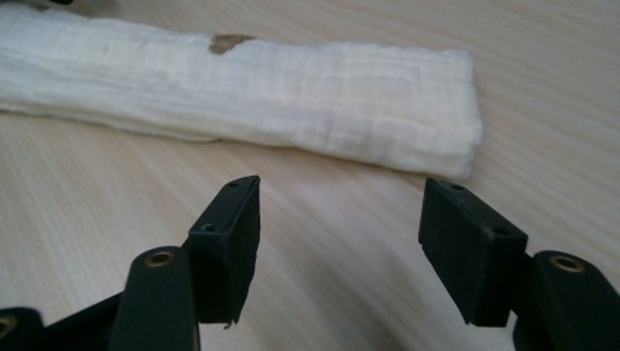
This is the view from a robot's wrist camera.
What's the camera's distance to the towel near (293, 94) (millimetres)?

159 mm

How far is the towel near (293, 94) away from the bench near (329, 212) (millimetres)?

63 mm

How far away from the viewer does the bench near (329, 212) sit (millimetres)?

138 mm

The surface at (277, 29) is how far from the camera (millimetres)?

205 mm

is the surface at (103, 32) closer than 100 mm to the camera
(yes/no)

no

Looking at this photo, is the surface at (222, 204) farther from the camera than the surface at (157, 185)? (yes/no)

no

